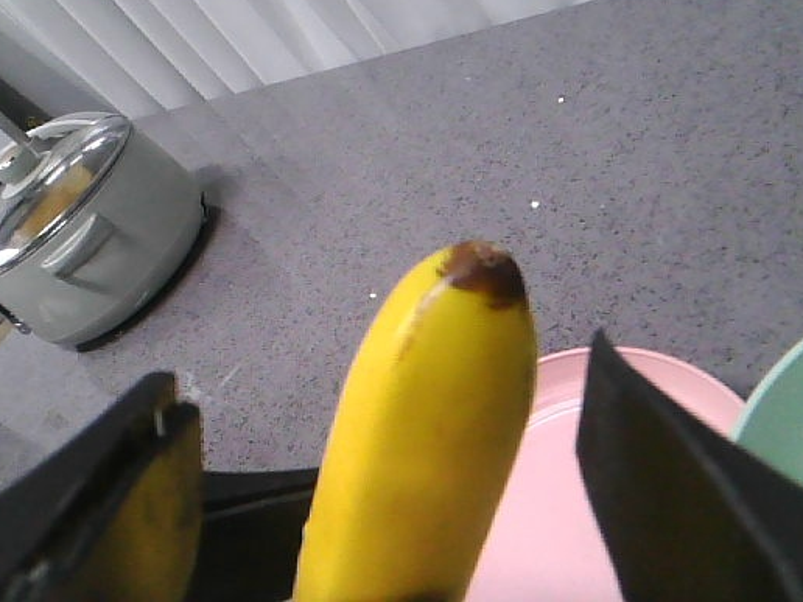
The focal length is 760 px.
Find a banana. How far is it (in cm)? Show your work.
Location: (441, 383)
Edges: (337, 406), (512, 458)
Apparent size = sqrt((512 - 337)^2 + (458 - 406)^2) = 183 px
Actual size ≈ 3.1 cm
Distance = focal length * actual size / apparent size = 760 * 3.1 / 183 = 12.9 cm
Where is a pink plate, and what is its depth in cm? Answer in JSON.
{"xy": [545, 551], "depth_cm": 37.5}
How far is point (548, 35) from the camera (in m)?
0.72
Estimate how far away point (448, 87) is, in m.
0.77
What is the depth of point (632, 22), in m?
0.65
